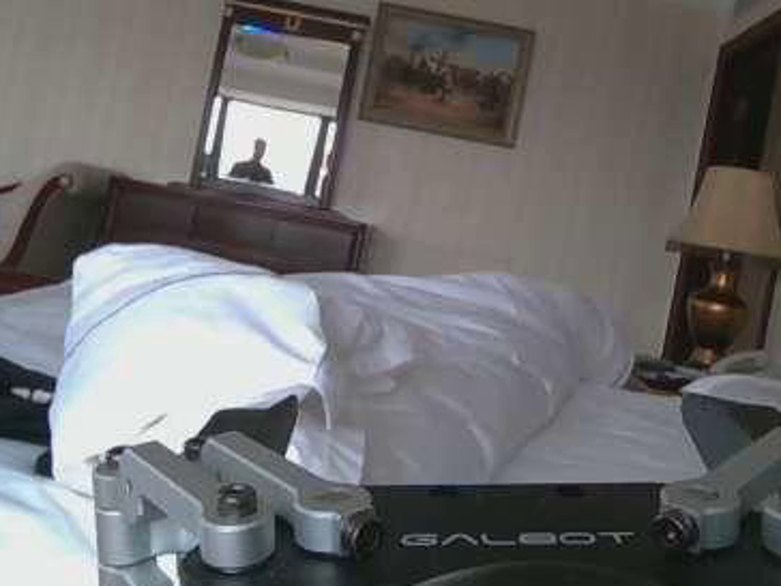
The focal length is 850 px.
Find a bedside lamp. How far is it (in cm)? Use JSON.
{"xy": [730, 222], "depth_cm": 289.4}
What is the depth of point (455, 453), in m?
0.99
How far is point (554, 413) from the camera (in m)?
1.69
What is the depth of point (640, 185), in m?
4.29
